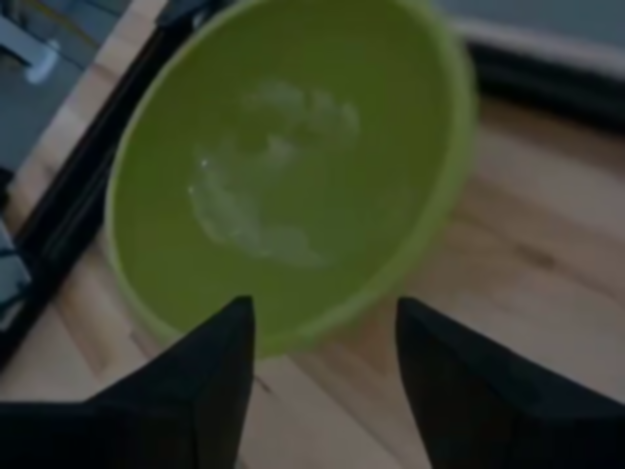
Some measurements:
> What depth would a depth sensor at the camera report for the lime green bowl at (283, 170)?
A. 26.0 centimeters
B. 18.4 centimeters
A
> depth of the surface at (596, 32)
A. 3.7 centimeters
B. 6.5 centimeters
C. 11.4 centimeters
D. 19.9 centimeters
D
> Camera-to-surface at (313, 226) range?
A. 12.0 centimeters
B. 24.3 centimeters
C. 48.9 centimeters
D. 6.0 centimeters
B
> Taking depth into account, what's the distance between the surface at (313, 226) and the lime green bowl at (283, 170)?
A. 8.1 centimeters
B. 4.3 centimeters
B
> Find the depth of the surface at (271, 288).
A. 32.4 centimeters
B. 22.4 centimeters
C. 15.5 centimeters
B
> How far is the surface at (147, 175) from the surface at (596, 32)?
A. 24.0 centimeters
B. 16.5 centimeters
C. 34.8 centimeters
A
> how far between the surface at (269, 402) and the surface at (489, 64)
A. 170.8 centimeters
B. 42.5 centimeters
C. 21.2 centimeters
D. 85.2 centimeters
C
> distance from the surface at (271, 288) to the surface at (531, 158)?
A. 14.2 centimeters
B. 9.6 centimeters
A
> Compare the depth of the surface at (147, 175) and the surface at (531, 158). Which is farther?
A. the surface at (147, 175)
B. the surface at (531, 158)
A
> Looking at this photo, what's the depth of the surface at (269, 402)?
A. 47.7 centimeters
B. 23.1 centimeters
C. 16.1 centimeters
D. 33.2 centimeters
B
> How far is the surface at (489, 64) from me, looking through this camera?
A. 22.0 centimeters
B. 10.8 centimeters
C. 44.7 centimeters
A
